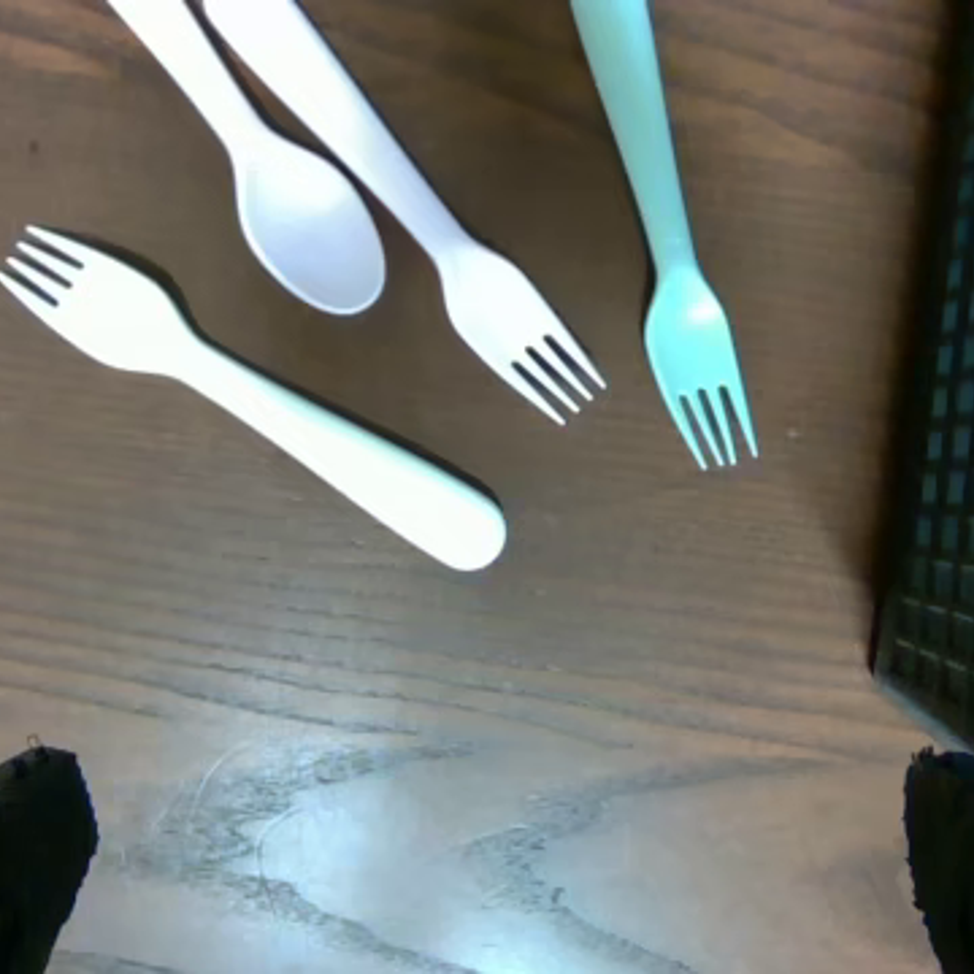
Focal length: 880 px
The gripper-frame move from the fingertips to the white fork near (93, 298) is 0.109 metres to the left, 0.012 metres up and 0.171 metres forward.
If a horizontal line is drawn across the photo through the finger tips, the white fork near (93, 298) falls above it.
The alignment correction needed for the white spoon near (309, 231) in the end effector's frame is 0.049 metres to the left and 0.028 metres up.
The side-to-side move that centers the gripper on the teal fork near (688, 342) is 0.060 metres to the right.
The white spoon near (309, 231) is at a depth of 0.248 metres.
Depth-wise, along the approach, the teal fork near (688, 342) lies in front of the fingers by 0.179 metres.
